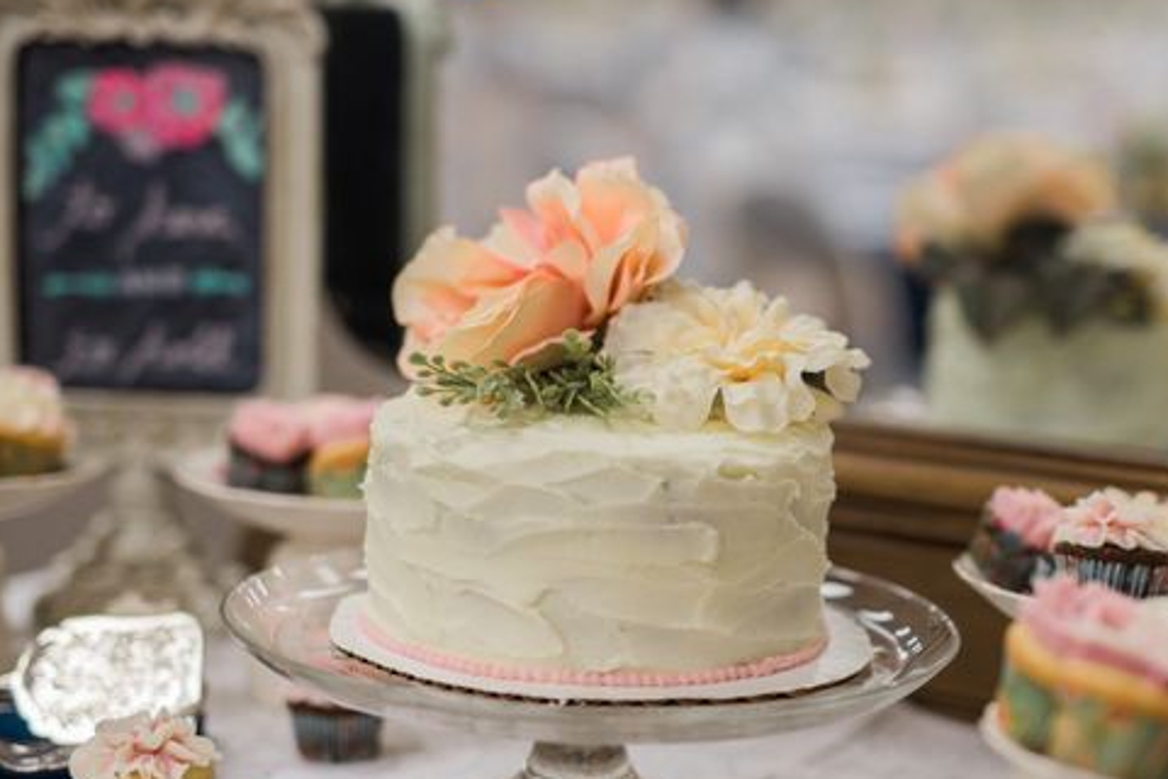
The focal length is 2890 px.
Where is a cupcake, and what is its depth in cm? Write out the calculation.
Position in the image: (1135, 692)
Opposite edges: (1118, 777), (1154, 600)
Size in the image = √((1154 - 1118)² + (777 - 600)²) = 181 px
Actual size ≈ 4.6 cm
Depth = focal length × actual size / size in the image = 2890 × 4.6 / 181 = 73.4 cm
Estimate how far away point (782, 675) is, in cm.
91.3
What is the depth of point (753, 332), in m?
0.911
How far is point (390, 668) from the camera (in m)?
0.905
